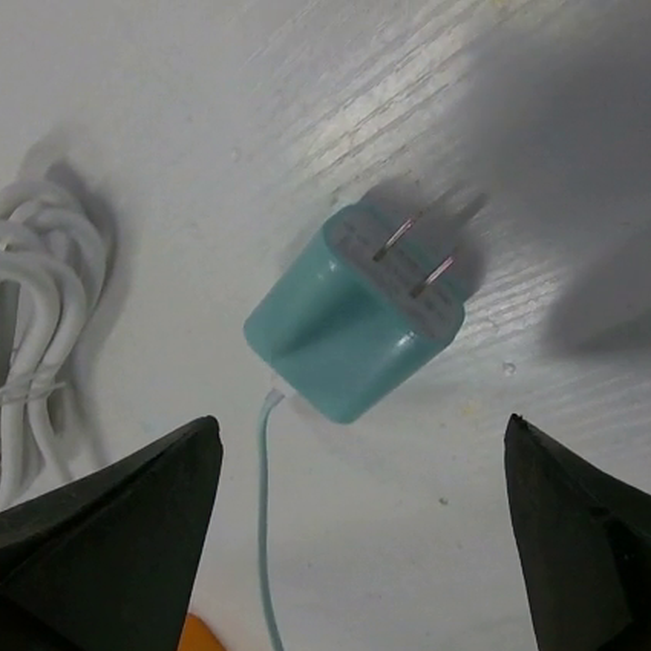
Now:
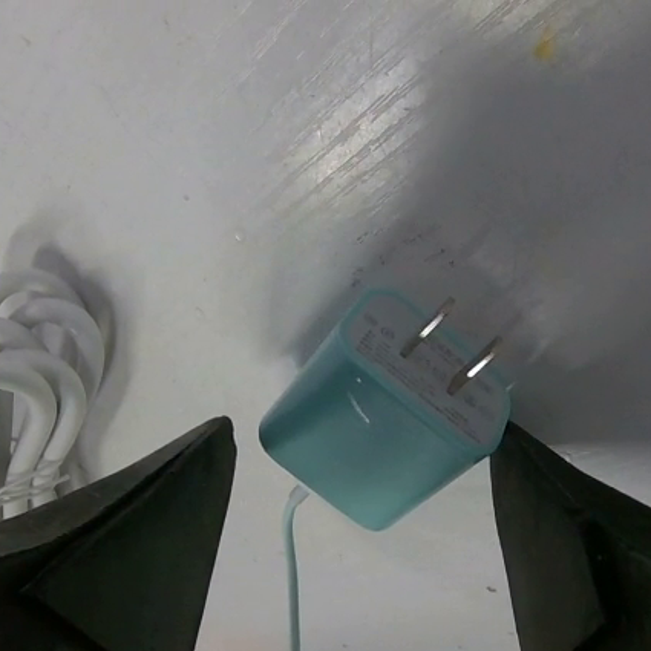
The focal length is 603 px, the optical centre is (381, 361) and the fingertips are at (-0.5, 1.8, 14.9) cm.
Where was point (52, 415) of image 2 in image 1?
[55, 319]
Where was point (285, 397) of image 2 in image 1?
[270, 295]
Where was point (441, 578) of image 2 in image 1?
[399, 488]
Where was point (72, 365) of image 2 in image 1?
[76, 271]
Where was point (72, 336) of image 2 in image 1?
[78, 245]
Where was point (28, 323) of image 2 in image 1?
[38, 230]
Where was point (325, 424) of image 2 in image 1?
[303, 320]
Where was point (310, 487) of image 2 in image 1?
[286, 381]
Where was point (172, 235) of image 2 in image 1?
[176, 152]
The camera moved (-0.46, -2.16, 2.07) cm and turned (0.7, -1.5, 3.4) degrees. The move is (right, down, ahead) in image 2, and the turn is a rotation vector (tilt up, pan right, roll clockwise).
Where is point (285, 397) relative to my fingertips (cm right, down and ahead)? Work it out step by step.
Match in image 1: (270, 295)
Lens distortion: small
Without the rotation = (270, 295) rotated by (-0.7, 1.5, -3.4) degrees = (283, 309)
Parallax in y = 309 - 397 = -88 px
Pixels from centre = 309 - 361 = -52 px
Depth = (focal length * move down - pixels from centre * move ahead) / parallax = (603 * (-2.16) - (-52) * 2.07) / (-88) = (-1302.48 - (-107.64)) / (-88) = -1194.84 / (-88) = 13.6 cm
Right of the camera = (x - centre x) * depth / focal length = (285 - 381) * 13.6 / 603 = -2.2 cm
Down from the camera = (y - centre y) * depth / focal length = (397 - 361) * 13.6 / 603 = 0.8 cm
From the fingertips = (right, down, depth) - fingertips = (-2.2, 0.8, 13.6) - (-0.5, 1.8, 14.9) = (-1.7, -1.0, -1.3) cm
Is that point where the fingertips would close? maybe
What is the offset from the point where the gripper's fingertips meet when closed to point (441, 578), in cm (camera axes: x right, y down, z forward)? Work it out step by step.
Match in image 1: (399, 488)
Lens distortion: small
Without the rotation = (399, 488) rotated by (-0.7, 1.5, -3.4) degrees = (423, 494)
Parallax in y = 494 - 578 = -84 px
Pixels from centre = 494 - 361 = 133 px
Depth = (focal length * move down - pixels from centre * move ahead) / parallax = (603 * (-2.16) - 133 * 2.07) / (-84) = (-1302.48 - 275.31) / (-84) = -1577.79 / (-84) = 18.8 cm
Right of the camera = (x - centre x) * depth / focal length = (441 - 381) * 18.8 / 603 = 1.9 cm
Down from the camera = (y - centre y) * depth / focal length = (578 - 361) * 18.8 / 603 = 6.8 cm
From the fingertips = (right, down, depth) - fingertips = (1.9, 6.8, 18.8) - (-0.5, 1.8, 14.9) = (2.4, 5.0, 3.9) cm
Is that point where the fingertips would close? no
